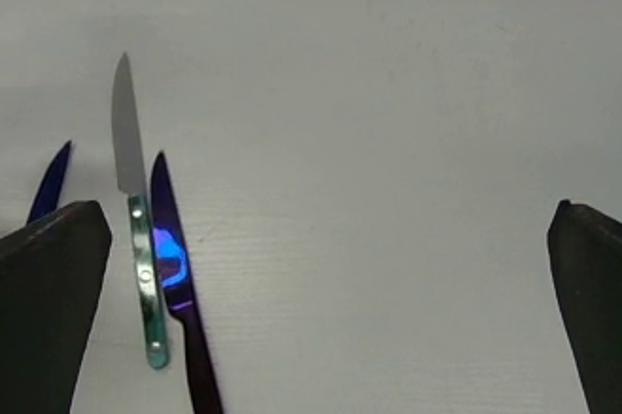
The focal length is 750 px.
From the camera's view, is it false that the purple-blue knife at <190, 322> is to the left of the gripper? Answer: no
Treated as a south-up map, would the teal-handled knife at <142, 254> lie to the south of the purple-blue knife at <190, 322>? Answer: yes
